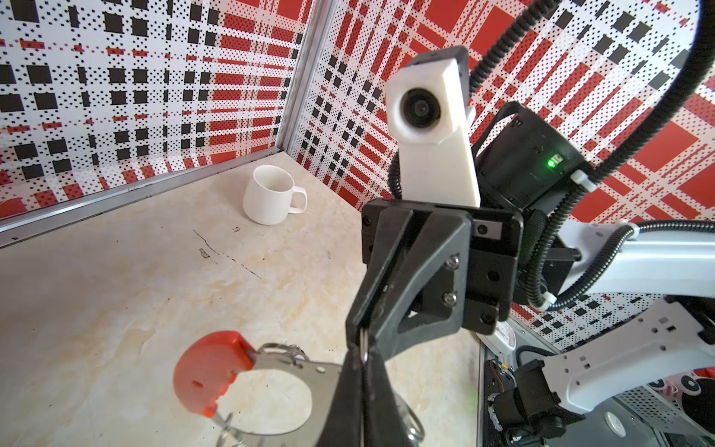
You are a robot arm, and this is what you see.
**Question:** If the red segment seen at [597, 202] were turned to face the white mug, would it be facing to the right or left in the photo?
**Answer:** left

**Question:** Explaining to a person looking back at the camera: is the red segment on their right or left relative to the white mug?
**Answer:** left

